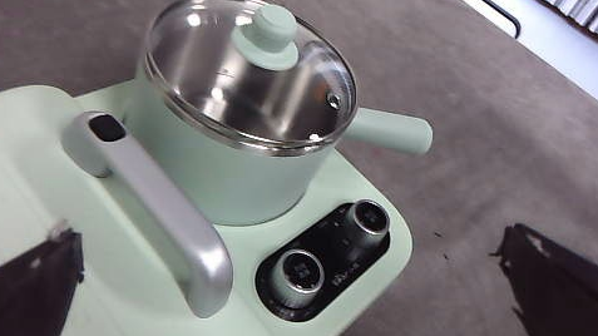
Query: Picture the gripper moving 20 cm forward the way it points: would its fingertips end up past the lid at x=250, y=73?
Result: Nope
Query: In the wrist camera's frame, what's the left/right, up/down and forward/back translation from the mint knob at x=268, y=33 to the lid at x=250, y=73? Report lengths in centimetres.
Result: 1.2 cm left, 2.7 cm down, 0.3 cm back
